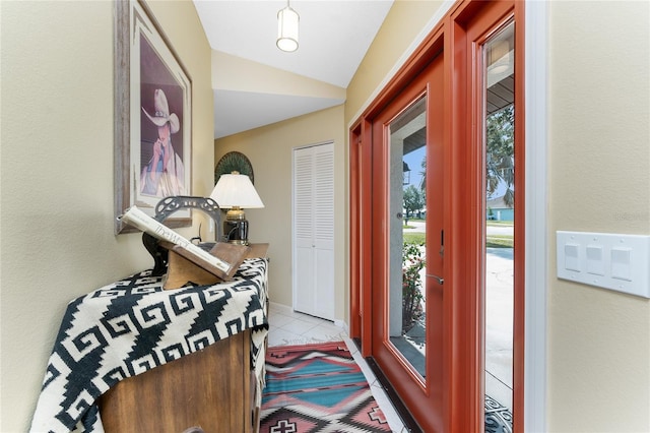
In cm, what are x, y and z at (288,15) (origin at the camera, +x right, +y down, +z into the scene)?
(-18, -100, 130)

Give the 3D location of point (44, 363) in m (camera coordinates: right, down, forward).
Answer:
(-0.68, 0.35, 0.63)

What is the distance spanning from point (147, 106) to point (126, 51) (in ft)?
0.72

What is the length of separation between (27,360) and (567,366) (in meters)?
1.28

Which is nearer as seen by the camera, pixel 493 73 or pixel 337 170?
pixel 493 73

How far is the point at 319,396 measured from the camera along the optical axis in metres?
1.77

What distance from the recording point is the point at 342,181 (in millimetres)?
2842

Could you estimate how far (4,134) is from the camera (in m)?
0.55

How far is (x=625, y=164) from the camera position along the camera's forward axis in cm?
55

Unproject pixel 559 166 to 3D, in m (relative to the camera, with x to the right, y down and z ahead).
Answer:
(0.60, -0.13, 0.67)

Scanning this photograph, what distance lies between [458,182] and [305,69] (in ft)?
6.53

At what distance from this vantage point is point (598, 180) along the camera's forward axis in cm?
59

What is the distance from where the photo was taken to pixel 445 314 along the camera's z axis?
119cm

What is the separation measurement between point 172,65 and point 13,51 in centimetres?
93

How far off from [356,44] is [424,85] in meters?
0.95

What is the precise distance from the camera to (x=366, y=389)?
1.85m

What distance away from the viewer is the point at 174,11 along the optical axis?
1.45m

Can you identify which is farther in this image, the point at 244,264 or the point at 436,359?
the point at 436,359

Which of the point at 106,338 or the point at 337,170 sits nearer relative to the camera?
the point at 106,338

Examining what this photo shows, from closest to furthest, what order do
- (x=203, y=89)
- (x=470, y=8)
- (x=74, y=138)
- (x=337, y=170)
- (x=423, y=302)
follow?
1. (x=74, y=138)
2. (x=470, y=8)
3. (x=423, y=302)
4. (x=203, y=89)
5. (x=337, y=170)

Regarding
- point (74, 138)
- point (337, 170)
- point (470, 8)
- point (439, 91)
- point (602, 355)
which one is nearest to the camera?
point (602, 355)

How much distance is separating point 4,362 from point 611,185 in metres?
1.35

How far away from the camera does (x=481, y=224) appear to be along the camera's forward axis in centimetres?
106
